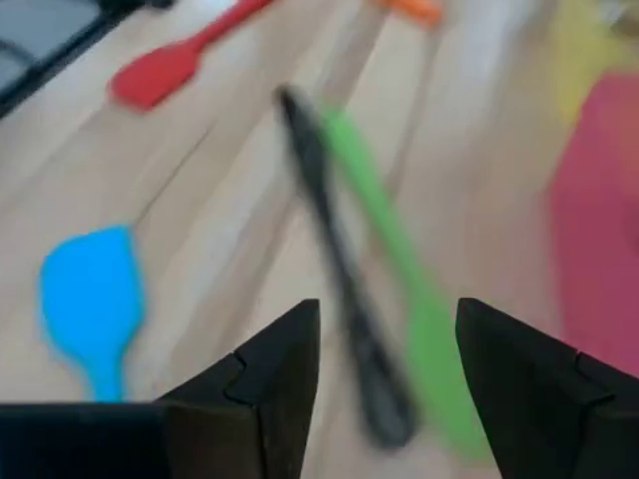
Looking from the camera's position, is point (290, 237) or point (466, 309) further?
point (290, 237)

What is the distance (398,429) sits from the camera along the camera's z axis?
163 millimetres

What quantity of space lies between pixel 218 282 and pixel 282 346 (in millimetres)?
129

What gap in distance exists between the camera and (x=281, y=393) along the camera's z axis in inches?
2.72

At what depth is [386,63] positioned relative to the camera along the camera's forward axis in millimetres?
311

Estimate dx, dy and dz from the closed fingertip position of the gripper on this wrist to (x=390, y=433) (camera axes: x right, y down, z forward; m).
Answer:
(0.010, 0.055, 0.054)

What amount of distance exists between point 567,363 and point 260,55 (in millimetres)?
298

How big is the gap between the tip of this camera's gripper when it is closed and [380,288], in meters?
0.093

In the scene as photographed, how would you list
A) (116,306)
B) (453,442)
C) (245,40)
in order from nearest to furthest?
(453,442)
(116,306)
(245,40)

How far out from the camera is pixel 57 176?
0.235 meters

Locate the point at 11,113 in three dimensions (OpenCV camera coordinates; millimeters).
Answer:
(-180, -74, 262)

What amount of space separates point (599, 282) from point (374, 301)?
4.52 inches

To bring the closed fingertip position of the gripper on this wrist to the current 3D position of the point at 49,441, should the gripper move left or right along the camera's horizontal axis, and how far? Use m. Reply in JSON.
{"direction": "left", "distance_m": 0.040}

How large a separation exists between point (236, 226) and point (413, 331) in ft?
0.329

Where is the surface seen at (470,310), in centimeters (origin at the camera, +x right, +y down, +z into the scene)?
(3.4, 1.6, 9.6)

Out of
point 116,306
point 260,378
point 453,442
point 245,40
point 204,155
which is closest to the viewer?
point 260,378

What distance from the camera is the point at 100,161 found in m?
0.242

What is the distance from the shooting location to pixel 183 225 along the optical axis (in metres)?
0.218

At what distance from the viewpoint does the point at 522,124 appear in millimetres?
276

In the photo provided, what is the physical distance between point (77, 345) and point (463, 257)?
17.6 cm

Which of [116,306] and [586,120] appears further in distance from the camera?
[586,120]

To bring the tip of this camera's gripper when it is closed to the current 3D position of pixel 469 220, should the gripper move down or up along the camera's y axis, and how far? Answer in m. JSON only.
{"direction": "up", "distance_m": 0.029}

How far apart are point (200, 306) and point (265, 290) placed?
29 millimetres

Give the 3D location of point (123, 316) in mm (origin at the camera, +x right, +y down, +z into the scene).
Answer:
(-82, 32, 185)

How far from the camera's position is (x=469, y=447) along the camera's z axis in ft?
0.526

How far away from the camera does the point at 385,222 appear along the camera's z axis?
222mm

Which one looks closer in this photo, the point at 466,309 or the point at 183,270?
the point at 466,309
